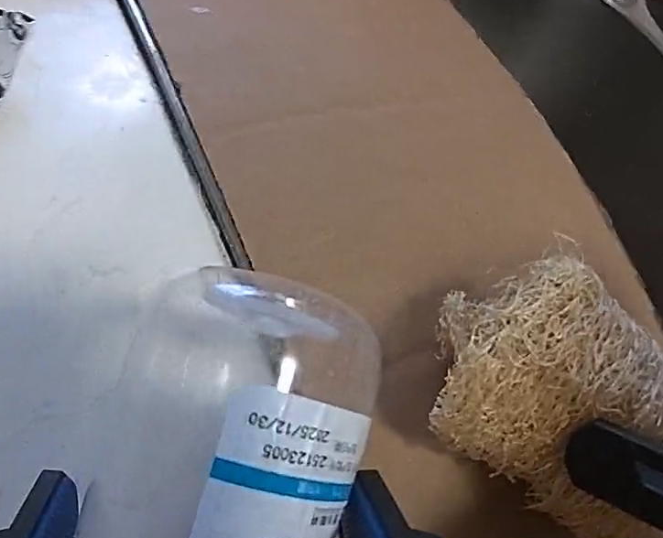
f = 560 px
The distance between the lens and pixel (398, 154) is 215 millimetres.
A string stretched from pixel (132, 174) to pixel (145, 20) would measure 80 millimetres.
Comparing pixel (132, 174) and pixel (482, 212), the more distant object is pixel (482, 212).
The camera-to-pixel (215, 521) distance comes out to 85 millimetres.
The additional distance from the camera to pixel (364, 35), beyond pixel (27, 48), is 42 millimetres.
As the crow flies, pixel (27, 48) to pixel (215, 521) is 212 millimetres.
